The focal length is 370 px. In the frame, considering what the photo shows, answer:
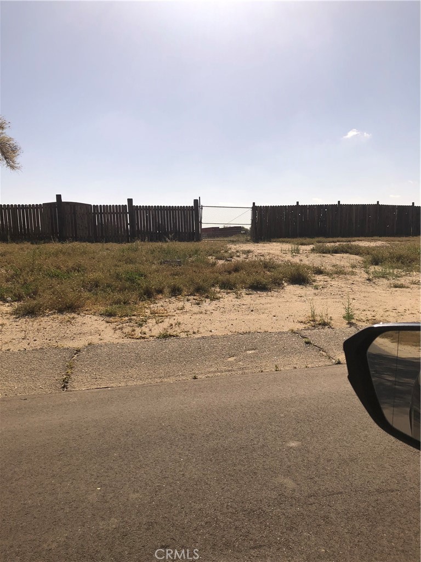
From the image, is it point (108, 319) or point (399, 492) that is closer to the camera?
point (399, 492)

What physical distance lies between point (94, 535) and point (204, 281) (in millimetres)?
7036

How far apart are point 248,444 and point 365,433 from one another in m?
0.98

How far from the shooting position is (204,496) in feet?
7.60

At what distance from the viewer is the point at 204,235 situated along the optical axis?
1014 inches

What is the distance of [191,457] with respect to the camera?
2715mm

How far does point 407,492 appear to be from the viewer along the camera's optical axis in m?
2.34

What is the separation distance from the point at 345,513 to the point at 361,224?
2343cm

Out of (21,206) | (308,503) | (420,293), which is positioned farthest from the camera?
(21,206)

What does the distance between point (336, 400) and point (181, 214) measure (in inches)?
702

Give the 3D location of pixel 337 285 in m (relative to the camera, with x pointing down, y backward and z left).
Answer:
(0.12, -9.55, -3.27)

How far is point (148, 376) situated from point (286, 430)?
1861 mm

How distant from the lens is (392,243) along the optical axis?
1916 centimetres

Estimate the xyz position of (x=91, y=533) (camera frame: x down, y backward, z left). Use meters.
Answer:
(1.39, -2.05, 0.66)

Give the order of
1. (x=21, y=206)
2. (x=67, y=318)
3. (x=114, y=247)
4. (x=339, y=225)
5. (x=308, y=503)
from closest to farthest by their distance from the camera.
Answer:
1. (x=308, y=503)
2. (x=67, y=318)
3. (x=114, y=247)
4. (x=21, y=206)
5. (x=339, y=225)

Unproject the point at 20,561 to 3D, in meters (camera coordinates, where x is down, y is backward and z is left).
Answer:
(1.41, -1.87, 0.95)

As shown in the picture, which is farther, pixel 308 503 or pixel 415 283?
pixel 415 283

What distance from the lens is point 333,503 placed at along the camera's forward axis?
2246mm

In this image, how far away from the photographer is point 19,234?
18.7 metres

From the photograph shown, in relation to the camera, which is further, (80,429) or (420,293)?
(420,293)

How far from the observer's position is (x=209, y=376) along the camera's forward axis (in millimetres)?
4332

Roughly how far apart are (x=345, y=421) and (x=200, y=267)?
7870 mm

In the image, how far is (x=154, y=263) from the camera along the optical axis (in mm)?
11188
